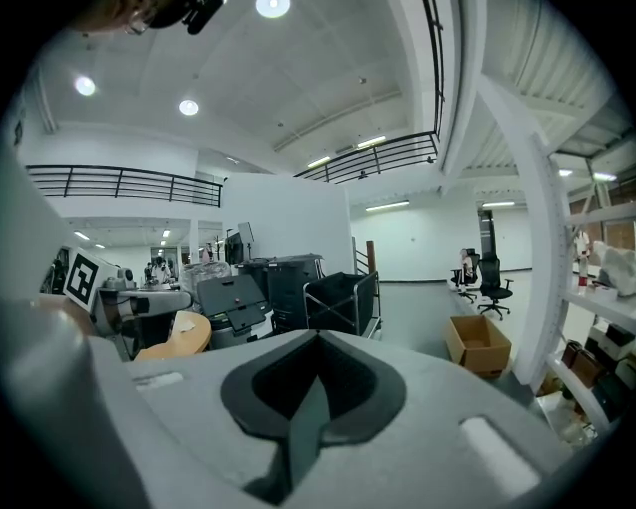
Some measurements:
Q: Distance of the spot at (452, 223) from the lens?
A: 3.19 metres
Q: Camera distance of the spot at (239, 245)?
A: 2.88 metres
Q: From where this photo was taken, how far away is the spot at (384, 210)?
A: 4.25 metres
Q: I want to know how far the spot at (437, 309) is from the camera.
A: 2.02 metres
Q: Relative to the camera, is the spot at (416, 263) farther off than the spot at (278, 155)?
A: Nope
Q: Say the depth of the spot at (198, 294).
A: 0.93 metres
